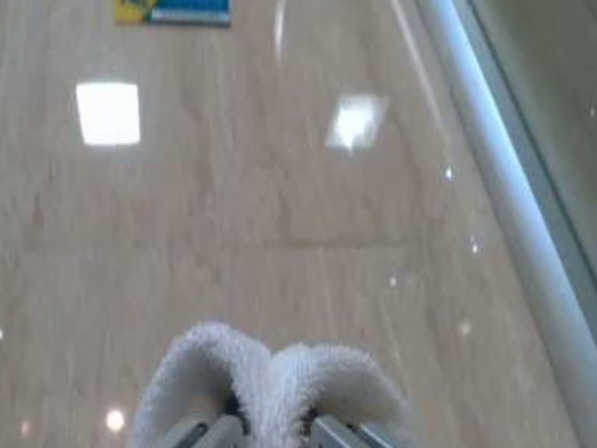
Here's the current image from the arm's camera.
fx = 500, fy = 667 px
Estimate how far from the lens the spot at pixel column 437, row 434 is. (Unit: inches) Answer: 16.4 inches.
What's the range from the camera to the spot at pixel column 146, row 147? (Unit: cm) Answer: 48.6 centimetres.
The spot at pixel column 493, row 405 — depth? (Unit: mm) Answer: 442 millimetres.
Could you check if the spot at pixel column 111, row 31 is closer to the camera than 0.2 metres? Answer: Nope.
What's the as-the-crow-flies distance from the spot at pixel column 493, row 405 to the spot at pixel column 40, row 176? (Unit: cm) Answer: 43.2 centimetres.
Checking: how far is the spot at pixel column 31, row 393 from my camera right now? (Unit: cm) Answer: 35.5 centimetres.
